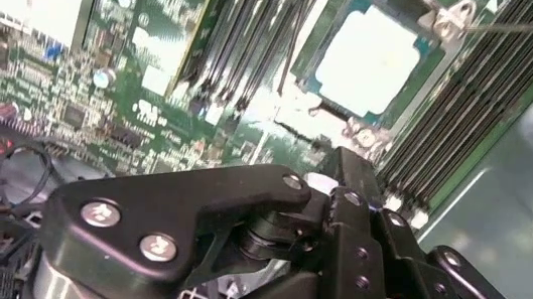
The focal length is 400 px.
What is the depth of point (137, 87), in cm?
22.6
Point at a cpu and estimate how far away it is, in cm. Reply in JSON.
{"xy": [368, 53], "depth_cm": 20.4}
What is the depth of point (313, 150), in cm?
24.3
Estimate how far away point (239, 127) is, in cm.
23.7
